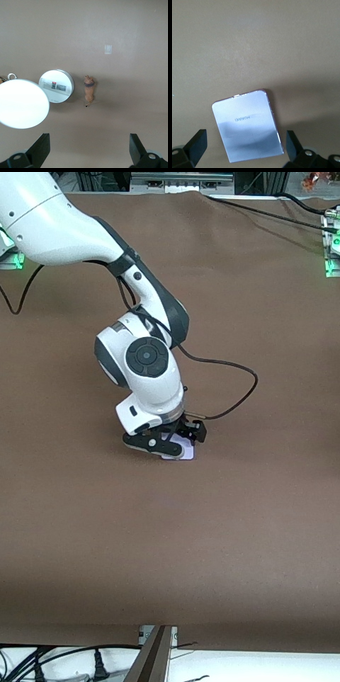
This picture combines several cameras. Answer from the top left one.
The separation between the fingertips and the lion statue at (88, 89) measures twenty-nine centimetres.
